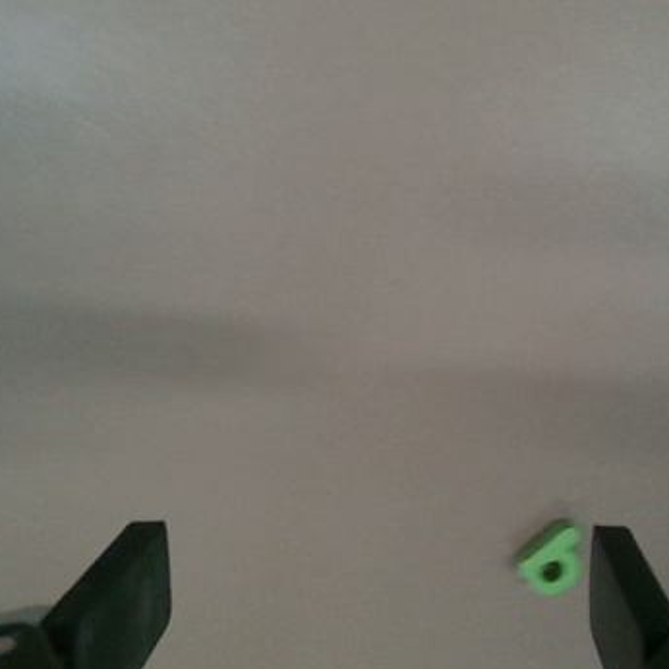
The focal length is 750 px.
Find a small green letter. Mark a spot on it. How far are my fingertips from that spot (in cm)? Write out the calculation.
Where the fingertips would meet: pixel (378, 570), depth ~ 16.4 cm
Small green letter: pixel (546, 563), depth ~ 34.2 cm
Ahead = object depth - fingertip depth = 34.2 - 16.4 = 17.8 cm
Right of the fingertips ~ 6.5 cm
Down from the fingertips ~ 6.4 cm
Total distance = sqrt(ahead**2 + right**2 + down**2) = sqrt(17.8**2 + 6.5**2 + 6.4**2) = 20.0 cm
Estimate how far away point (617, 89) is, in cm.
30.4
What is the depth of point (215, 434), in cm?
32.0
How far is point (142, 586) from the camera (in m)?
0.138
